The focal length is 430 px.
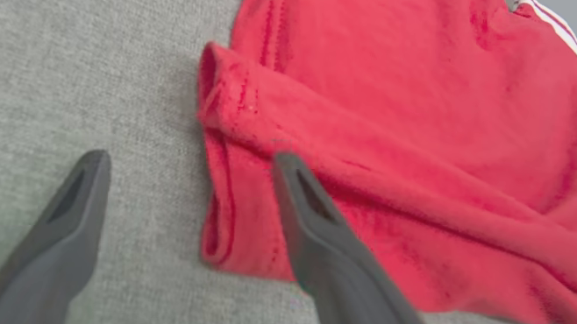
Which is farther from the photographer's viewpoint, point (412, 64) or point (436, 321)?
point (412, 64)

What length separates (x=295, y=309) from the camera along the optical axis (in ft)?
0.41

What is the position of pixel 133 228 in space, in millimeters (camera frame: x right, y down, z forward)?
(-39, 17, 106)

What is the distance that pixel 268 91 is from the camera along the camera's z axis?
133 mm

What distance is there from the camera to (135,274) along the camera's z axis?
0.10m

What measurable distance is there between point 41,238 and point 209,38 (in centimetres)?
9.4

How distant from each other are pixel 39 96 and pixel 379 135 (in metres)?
0.11

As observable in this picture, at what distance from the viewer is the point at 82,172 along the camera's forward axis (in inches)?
3.51

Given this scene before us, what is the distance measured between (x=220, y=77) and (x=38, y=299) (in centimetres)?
7.9

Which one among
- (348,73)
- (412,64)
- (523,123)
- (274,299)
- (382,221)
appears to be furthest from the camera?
(523,123)

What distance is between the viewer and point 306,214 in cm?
8.8

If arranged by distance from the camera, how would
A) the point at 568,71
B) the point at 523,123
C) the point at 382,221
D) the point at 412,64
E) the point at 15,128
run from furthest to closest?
the point at 568,71 → the point at 523,123 → the point at 412,64 → the point at 382,221 → the point at 15,128

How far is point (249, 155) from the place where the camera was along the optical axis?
128 mm

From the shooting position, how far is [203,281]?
0.369 feet

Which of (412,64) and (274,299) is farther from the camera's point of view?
(412,64)

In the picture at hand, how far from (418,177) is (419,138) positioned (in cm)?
2.8

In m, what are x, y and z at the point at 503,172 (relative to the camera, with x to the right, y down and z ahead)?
(0.096, 0.004, 0.218)

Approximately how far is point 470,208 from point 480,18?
0.17 meters

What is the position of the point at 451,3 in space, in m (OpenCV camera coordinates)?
(0.093, -0.092, 0.264)

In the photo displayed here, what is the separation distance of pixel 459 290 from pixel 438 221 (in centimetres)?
2.4

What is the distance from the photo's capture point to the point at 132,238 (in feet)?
0.34

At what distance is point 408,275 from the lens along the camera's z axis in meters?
0.15

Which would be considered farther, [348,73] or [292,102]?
[348,73]
